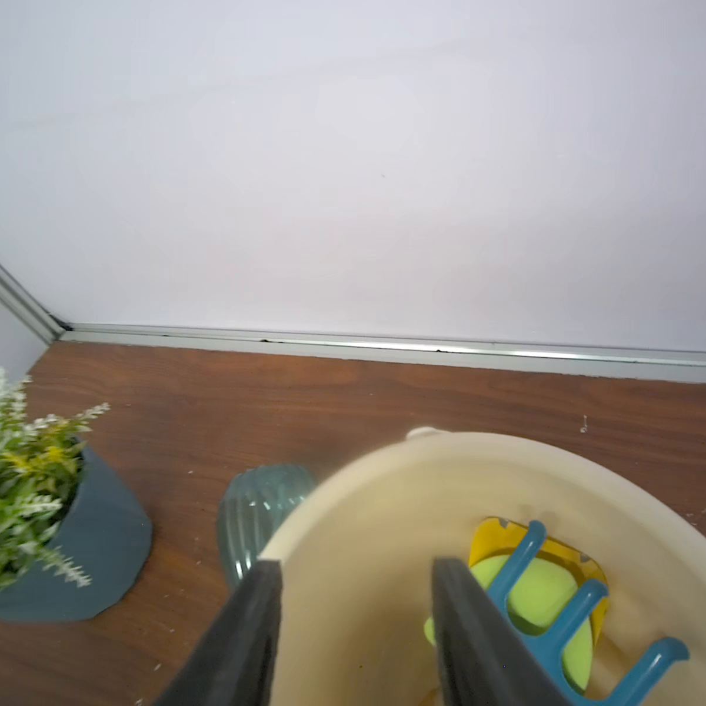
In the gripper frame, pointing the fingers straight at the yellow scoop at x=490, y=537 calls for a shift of 73 mm right and 77 mm down.
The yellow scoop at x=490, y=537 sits 131 mm from the gripper's fingertips.
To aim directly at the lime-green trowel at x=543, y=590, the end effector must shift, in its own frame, down.
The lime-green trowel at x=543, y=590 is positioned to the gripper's right.
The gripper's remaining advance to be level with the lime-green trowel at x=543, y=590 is 49 mm.
